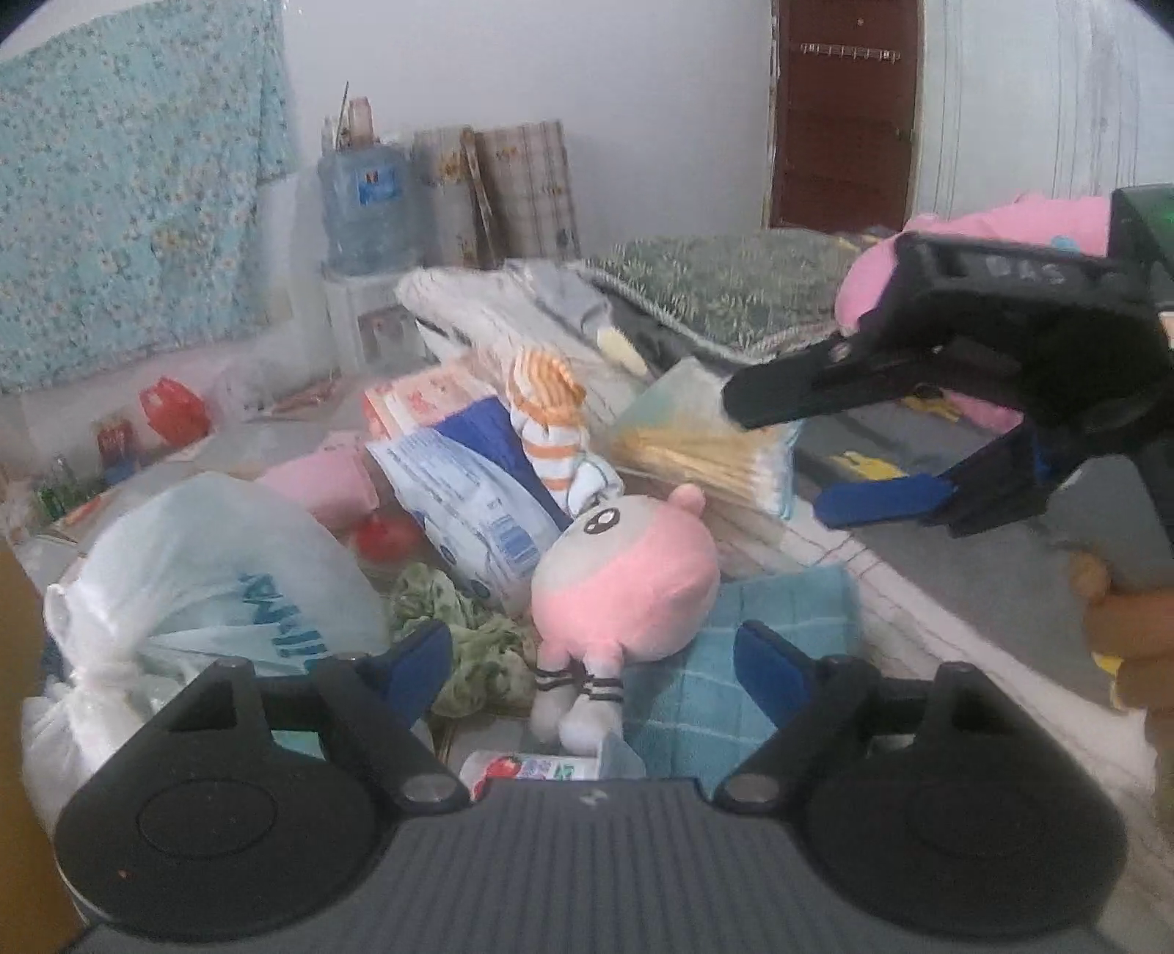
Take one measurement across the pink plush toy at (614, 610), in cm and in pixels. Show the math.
Real span ≈ 6.8 cm
Endpoints: (542, 557), (673, 653)
Span in the image = sqrt((673 - 542)^2 + (653 - 557)^2) = 162 px
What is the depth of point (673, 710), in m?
0.220
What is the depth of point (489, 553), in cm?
28.8
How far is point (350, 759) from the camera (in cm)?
7.2
